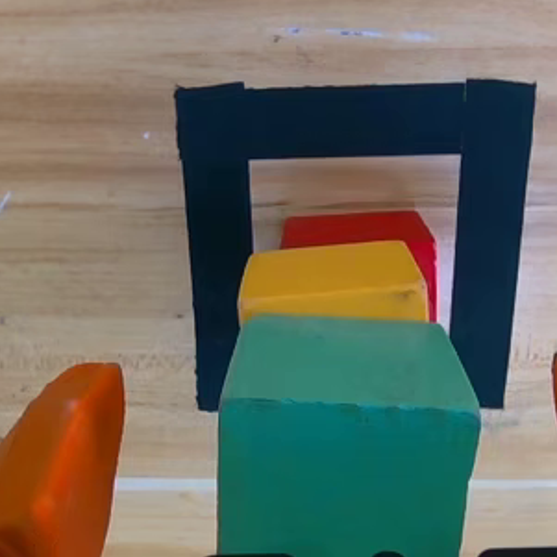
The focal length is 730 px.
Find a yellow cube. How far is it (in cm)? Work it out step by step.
Position in the image: (334, 282)
Edge pixels: (240, 284), (423, 280)
Size in pixels = √((423 − 240)² + (284 − 280)²) = 183 px
Physical size ≈ 4.0 cm
Depth = focal length × physical size ÷ size in pixels = 730 × 4.0 ÷ 183 = 16.0 cm
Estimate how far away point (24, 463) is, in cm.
10.3
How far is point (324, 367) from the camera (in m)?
0.12
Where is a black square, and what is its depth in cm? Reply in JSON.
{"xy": [352, 121], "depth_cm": 21.1}
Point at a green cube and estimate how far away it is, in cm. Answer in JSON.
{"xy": [346, 452], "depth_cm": 11.4}
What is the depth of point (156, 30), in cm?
20.4
